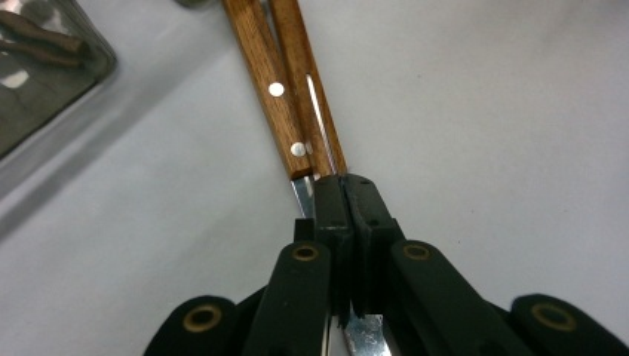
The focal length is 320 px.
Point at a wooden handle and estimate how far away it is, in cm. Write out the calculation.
Location: (313, 109)
Edge pixels: (295, 90), (320, 83)
Span in pixels = √((320 − 295)² + (90 − 83)²) = 26 px
Actual span ≈ 1.1 cm
Depth = focal length × actual span ÷ span in pixels = 320 × 1.1 ÷ 26 = 13.5 cm
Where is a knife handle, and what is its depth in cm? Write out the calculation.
Location: (255, 30)
Edge pixels: (257, 90), (286, 79)
Span in pixels = √((286 − 257)² + (90 − 79)²) = 31 px
Actual span ≈ 1.3 cm
Depth = focal length × actual span ÷ span in pixels = 320 × 1.3 ÷ 31 = 13.4 cm
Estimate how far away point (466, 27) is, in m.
0.16
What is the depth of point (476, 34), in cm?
15.9
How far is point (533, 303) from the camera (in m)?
0.06
